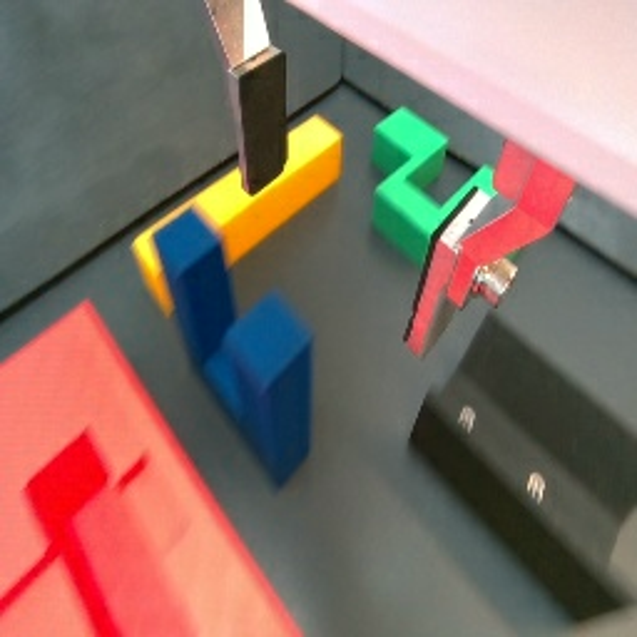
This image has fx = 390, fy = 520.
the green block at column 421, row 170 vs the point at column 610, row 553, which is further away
The green block at column 421, row 170

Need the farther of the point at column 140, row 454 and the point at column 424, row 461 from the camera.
The point at column 424, row 461

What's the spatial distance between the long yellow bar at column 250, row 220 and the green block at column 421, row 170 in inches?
About 6.6 inches

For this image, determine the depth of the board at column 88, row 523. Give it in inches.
About 9.1 inches

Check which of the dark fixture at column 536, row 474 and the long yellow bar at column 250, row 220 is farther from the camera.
The long yellow bar

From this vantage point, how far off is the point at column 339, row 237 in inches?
About 14.1 inches

